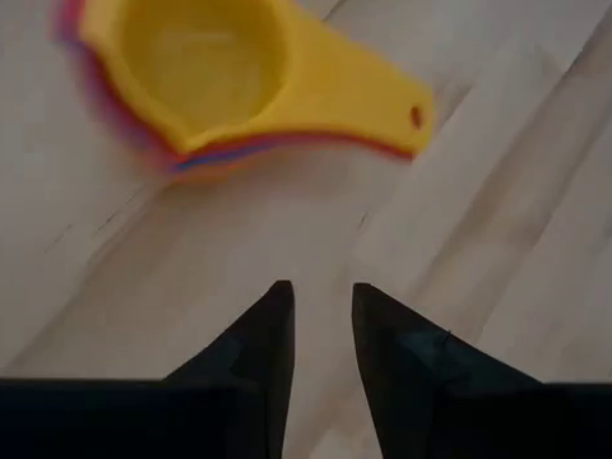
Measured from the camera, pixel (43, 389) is 3.4 centimetres away.
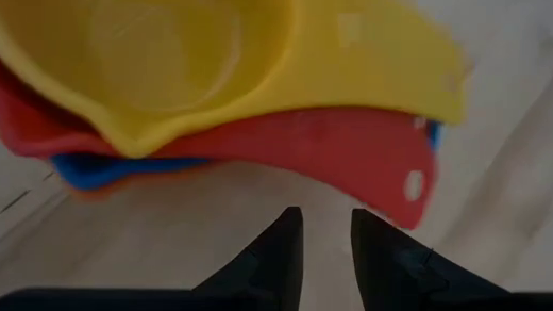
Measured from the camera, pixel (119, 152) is 7.2 centimetres away.
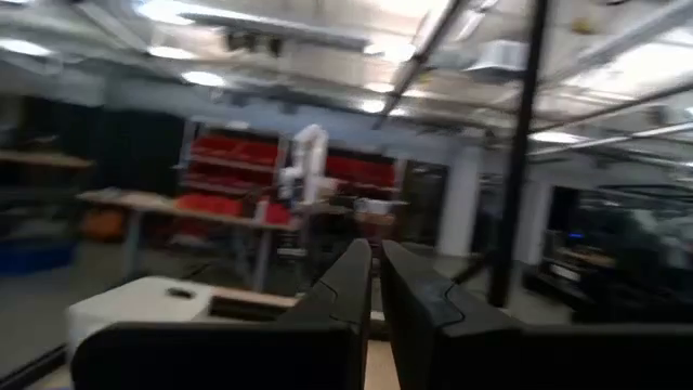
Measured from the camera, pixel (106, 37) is 412.2 centimetres away.
